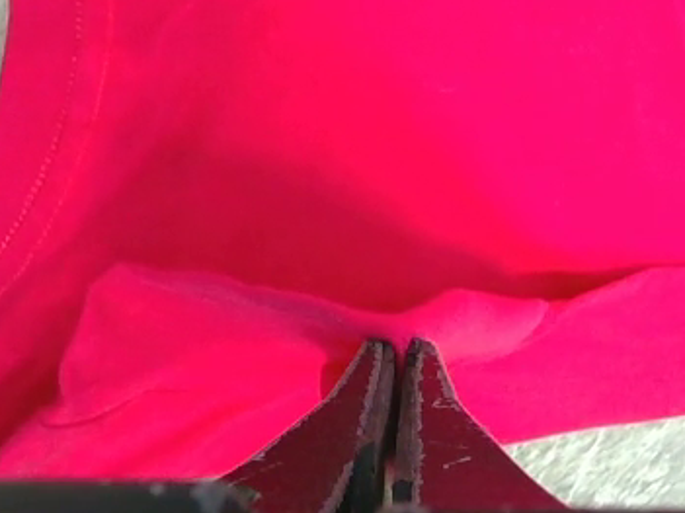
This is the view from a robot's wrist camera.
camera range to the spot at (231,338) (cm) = 27.0
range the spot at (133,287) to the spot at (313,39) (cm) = 10.4
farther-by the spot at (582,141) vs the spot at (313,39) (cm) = 8.7
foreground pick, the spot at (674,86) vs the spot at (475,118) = spot at (475,118)
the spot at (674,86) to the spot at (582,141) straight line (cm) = 7.0
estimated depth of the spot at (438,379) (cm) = 11.9
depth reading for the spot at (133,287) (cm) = 26.1
